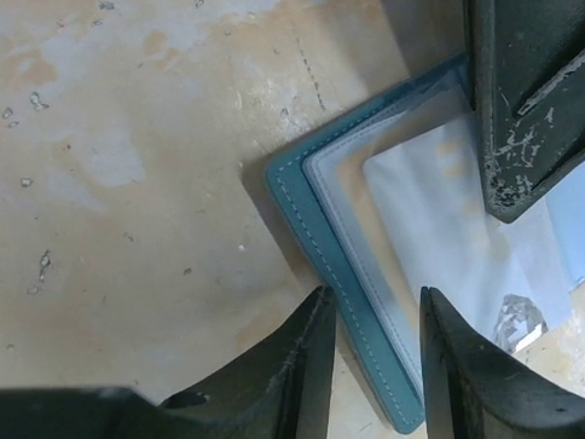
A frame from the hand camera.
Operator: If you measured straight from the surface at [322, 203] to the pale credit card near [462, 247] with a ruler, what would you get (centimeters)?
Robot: 5.1 cm
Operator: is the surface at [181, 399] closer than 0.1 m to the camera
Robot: Yes
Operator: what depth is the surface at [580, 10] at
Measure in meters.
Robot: 0.116 m
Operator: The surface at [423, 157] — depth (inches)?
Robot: 6.1 in
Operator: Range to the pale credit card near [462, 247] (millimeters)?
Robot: 164 mm
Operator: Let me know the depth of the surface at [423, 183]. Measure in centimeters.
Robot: 15.6 cm
